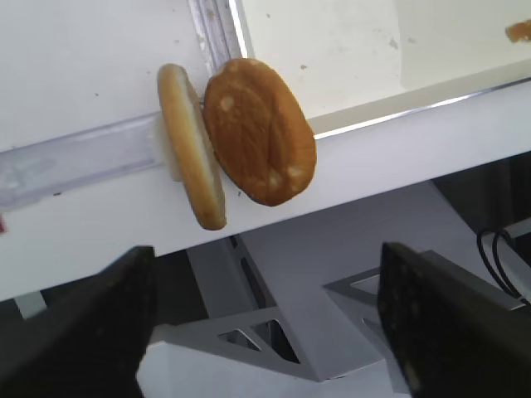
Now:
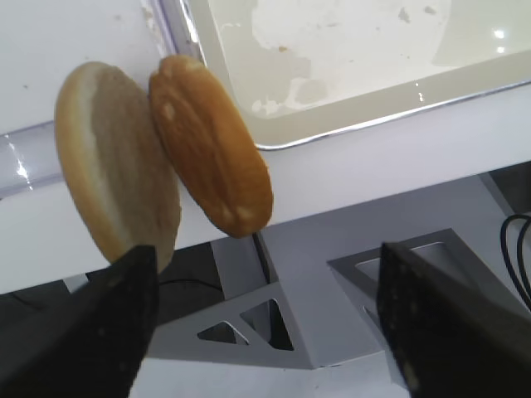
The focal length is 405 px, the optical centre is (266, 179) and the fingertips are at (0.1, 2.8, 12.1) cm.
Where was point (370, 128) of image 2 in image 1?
[373, 126]
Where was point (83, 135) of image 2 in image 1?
[184, 101]
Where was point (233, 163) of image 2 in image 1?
[289, 127]
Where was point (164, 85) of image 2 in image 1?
[227, 81]
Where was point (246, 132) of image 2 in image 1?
[297, 105]
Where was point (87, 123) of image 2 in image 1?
[186, 94]
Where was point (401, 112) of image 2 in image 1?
[399, 112]
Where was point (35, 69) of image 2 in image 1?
[106, 81]
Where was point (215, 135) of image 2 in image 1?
[275, 107]
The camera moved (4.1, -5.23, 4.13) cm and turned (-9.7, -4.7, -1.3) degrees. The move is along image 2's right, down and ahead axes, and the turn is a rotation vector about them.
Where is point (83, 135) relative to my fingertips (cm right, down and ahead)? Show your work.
In image 1: (184, 101)
Lens distortion: small
With the camera's turn undone = (184, 101) rotated by (9.7, 4.7, 1.3) degrees = (218, 27)
Shift in x = 218 - 83 = 135 px
Pixels from centre = 218 - 266 = -48 px
Depth = (focal length * move right - pixels from centre * move ahead) / shift = (405 * 4.1 - (-48) * 4.13) / 135 = (1660.5 - (-198.24)) / 135 = 1858.74 / 135 = 13.8 cm
Right of the camera = (x - centre x) * depth / focal length = (83 - 266) * 13.8 / 405 = -6.2 cm
Down from the camera = (y - centre y) * depth / focal length = (135 - 179) * 13.8 / 405 = -1.5 cm
Offset = (right, down, depth) - fingertips = (-6.2, -1.5, 13.8) - (0.1, 2.8, 12.1) = (-6.3, -4.3, 1.7) cm
Between the fingers? no
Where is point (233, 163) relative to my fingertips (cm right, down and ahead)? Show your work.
In image 1: (289, 127)
Lens distortion: small
With the camera's turn undone = (289, 127) rotated by (9.7, 4.7, 1.3) degrees = (326, 55)
Shift in y = 55 - 163 = -108 px
Pixels from centre = 55 - 179 = -124 px
Depth = (focal length * move down - pixels from centre * move ahead) / shift = (405 * (-5.23) - (-124) * 4.13) / (-108) = (-2118.15 - (-512.12)) / (-108) = -1606.03 / (-108) = 14.9 cm
Right of the camera = (x - centre x) * depth / focal length = (233 - 266) * 14.9 / 405 = -1.2 cm
Down from the camera = (y - centre y) * depth / focal length = (163 - 179) * 14.9 / 405 = -0.6 cm
Offset = (right, down, depth) - fingertips = (-1.2, -0.6, 14.9) - (0.1, 2.8, 12.1) = (-1.3, -3.4, 2.8) cm
Between the fingers? no
